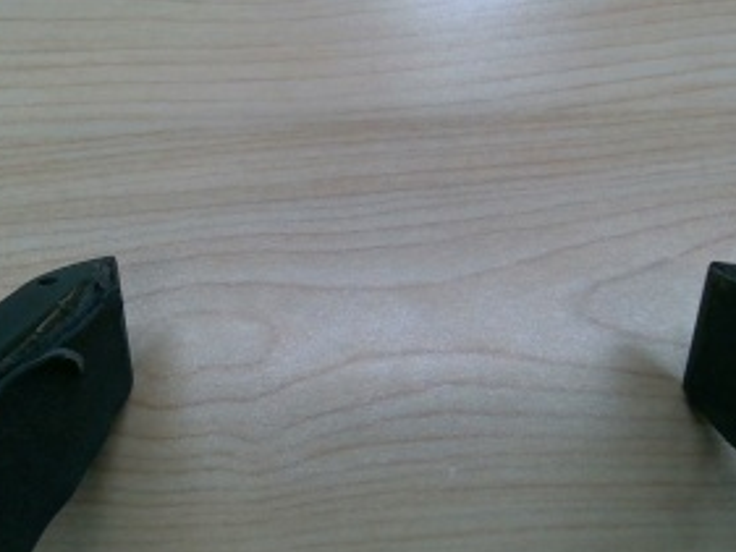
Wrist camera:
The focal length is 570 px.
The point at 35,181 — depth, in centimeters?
About 10.9 centimeters.
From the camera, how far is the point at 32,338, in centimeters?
Looks like 6.4 centimeters.
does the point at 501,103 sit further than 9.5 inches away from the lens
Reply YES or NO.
NO
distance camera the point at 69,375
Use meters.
Estimated at 0.069 meters.
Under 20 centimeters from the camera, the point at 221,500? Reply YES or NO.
YES
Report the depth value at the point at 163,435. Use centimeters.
9.2 centimeters or so.
